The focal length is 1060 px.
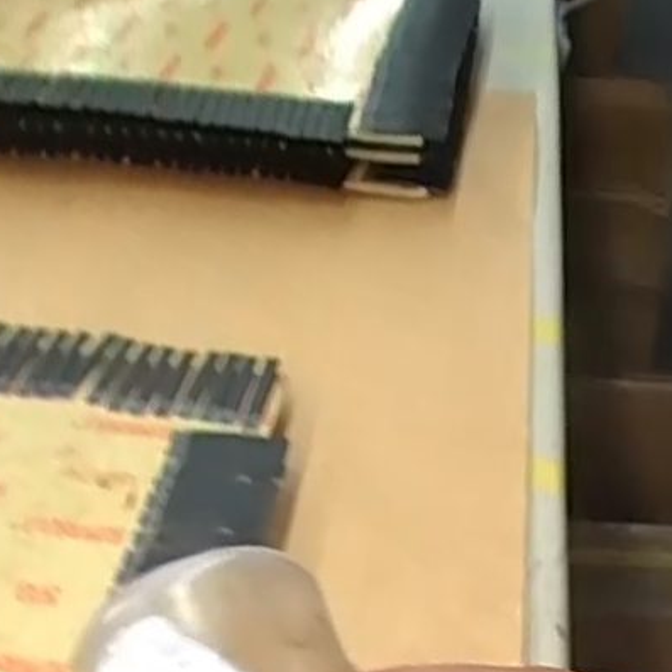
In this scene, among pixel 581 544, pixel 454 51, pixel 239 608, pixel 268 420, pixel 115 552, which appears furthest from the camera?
pixel 581 544

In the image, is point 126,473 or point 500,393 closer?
point 126,473

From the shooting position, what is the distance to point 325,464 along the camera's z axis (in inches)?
20.20

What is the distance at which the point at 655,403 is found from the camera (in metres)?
1.35

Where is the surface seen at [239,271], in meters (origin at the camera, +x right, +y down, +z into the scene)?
(-0.062, -0.041, 0.687)

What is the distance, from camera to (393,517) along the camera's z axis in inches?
19.57

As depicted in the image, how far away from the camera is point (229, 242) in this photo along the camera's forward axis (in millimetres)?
689

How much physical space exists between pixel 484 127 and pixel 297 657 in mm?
588

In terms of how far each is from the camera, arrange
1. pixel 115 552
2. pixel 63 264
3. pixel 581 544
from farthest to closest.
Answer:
pixel 581 544, pixel 63 264, pixel 115 552

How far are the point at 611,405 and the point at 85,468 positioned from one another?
3.165ft

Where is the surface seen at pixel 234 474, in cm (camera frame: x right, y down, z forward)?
(-4.7, 6.5, 49.2)

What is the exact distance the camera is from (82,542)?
0.46 meters

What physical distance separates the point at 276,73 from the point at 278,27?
0.06m

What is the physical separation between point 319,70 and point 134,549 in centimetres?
47.4

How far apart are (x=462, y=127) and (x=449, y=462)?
0.32 metres

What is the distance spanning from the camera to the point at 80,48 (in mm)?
803

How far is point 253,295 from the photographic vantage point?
67.9 cm

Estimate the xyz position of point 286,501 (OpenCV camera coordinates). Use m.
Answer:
(-0.023, 0.076, 0.486)

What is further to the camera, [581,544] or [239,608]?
[581,544]

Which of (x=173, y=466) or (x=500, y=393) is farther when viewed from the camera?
(x=500, y=393)

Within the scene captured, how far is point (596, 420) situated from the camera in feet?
4.45

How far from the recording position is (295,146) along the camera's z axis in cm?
71.9

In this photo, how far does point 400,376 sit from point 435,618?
6.34 inches
